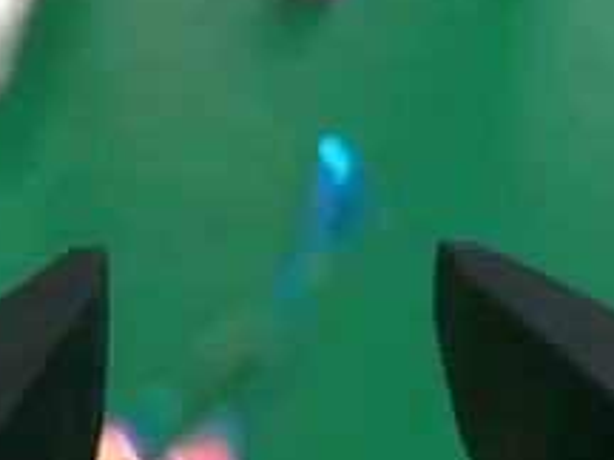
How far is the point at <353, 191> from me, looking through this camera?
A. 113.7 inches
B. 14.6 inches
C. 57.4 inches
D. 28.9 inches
B. 14.6 inches
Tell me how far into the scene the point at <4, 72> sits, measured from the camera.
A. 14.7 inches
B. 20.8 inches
A. 14.7 inches
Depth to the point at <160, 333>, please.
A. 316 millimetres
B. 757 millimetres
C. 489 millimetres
A. 316 millimetres
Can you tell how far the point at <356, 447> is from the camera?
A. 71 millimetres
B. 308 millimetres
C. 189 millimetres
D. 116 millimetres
B. 308 millimetres
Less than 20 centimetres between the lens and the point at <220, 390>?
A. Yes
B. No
B. No
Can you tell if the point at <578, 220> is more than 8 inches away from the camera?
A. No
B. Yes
B. Yes
